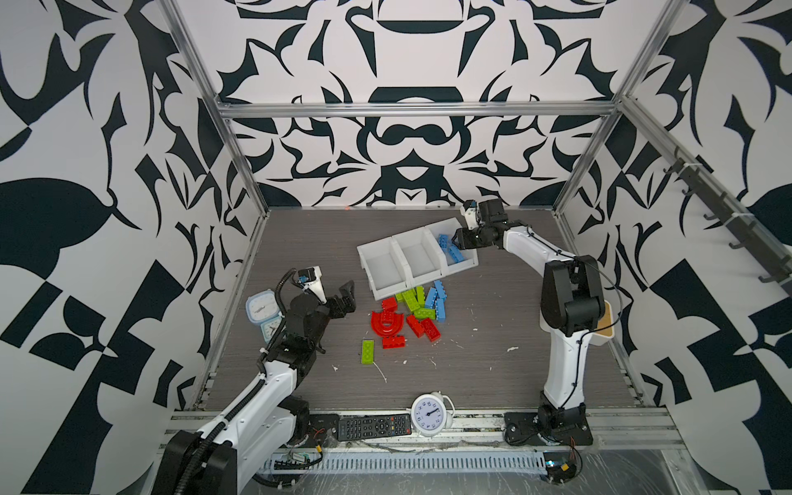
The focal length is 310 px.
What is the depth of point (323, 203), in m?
1.275
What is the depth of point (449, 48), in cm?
84.0
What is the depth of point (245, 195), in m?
1.170
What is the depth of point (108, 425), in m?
0.604
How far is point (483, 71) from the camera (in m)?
0.883
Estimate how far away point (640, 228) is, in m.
0.875
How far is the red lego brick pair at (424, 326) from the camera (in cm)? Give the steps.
Physical size ≈ 10.8 cm
Endpoints: (410, 313), (437, 340)
Size in pixels = √((437 − 410)² + (340 − 313)²) = 38 px
Distance from the camera = focal length × physical size / size in pixels = 310 × 10.8 / 38 = 88.1 cm
